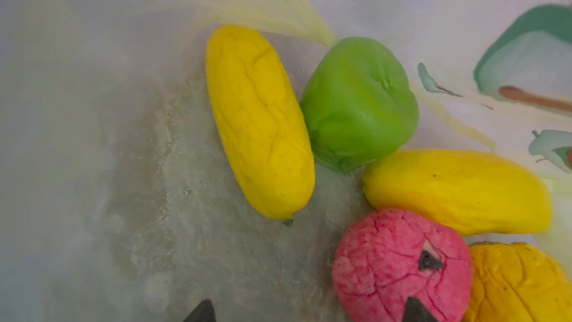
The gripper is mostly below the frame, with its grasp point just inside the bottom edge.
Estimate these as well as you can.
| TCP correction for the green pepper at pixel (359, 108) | 0.031 m right, 0.045 m up. |
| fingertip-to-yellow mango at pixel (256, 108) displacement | 0.025 m left, 0.046 m up, 0.078 m forward. |
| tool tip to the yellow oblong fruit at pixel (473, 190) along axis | 0.081 m. |
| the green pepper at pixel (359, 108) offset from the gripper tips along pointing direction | 0.083 m. |
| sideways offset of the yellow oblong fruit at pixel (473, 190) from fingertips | 0.107 m right. |
